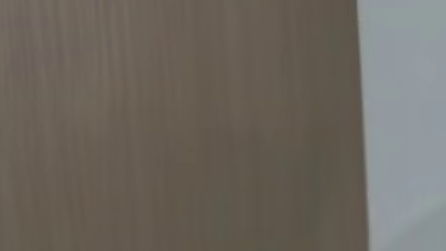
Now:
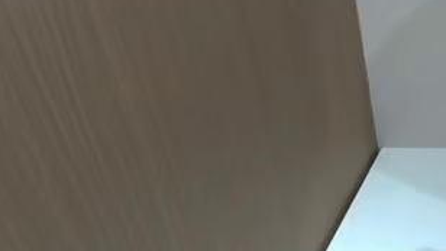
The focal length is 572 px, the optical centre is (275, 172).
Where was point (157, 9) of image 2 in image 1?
[184, 156]
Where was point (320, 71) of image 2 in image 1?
[322, 249]
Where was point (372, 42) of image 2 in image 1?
[379, 241]
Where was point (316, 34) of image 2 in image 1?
[322, 217]
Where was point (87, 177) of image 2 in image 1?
out of view
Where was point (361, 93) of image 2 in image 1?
out of view
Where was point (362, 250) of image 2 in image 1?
out of view
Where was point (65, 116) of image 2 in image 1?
[94, 206]
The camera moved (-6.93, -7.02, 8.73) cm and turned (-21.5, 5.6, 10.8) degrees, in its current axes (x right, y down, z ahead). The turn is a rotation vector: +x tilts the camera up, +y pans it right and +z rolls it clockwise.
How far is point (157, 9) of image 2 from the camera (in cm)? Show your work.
In image 1: (184, 156)
Lens distortion: small
Corrected for the turn = (184, 156) rotated by (21.5, -5.6, -10.8) degrees = (92, -48)
Disparity in x = 92 - 157 = -65 px
Pixels from centre = 92 - 275 = -183 px
Depth = (focal length * move right - pixels from centre * move ahead) / disparity = (572 * (-6.93) - (-183) * 8.73) / (-65) = (-3963.96 - (-1597.59)) / (-65) = -2366.37 / (-65) = 36.4 cm
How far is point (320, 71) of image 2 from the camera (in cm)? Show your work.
In image 1: (322, 249)
Lens distortion: small
Corrected for the turn = (322, 249) rotated by (21.5, -5.6, -10.8) degrees = (259, 27)
Disparity in x = 259 - 320 = -61 px
Pixels from centre = 259 - 275 = -16 px
Depth = (focal length * move right - pixels from centre * move ahead) / disparity = (572 * (-6.93) - (-16) * 8.73) / (-61) = (-3963.96 - (-139.68)) / (-61) = -3824.28 / (-61) = 62.7 cm
